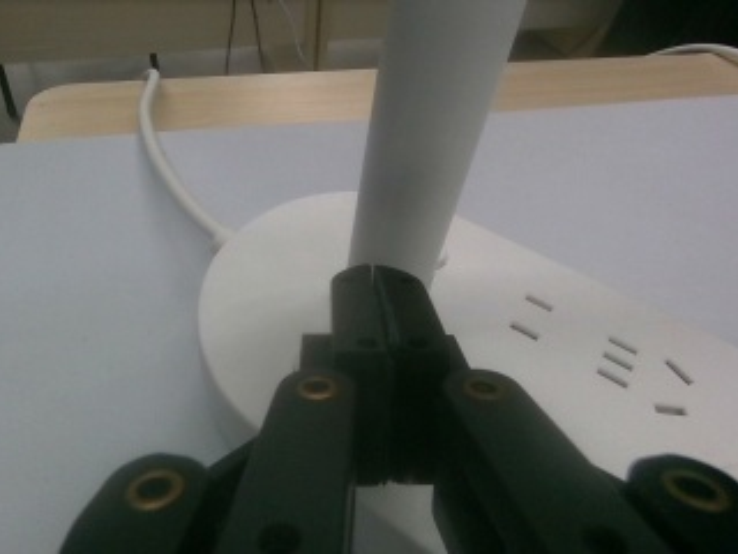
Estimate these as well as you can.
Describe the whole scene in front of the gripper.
A black gripper reaches over a white base with socket slots and a thick white column rising from it. The base rests on a pale surface with a light wood edge behind it, and a white cable runs from the base toward the back.
How far into the scene is the point at (446, 197), counting from the camera?
102 millimeters
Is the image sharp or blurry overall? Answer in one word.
Blurry
Taking depth into account, what's the distance between the post at (427, 128) and the point at (21, 322)?
149 millimeters
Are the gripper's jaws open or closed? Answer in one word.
Closed
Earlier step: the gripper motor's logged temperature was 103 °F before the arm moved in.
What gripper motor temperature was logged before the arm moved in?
103 °F
